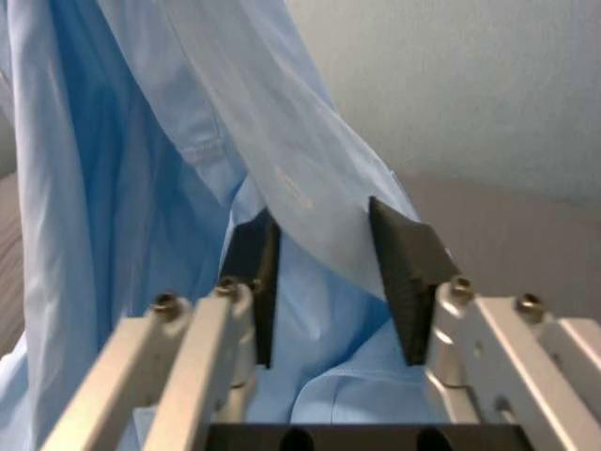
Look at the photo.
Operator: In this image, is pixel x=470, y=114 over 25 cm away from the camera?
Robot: Yes.
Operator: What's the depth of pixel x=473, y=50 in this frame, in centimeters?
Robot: 42.0 cm.
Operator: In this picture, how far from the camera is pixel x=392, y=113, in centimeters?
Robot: 52.1 cm.
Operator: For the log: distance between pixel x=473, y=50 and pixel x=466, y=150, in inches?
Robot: 4.4 in.
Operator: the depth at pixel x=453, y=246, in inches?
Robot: 14.9 in.
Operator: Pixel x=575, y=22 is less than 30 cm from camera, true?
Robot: No.
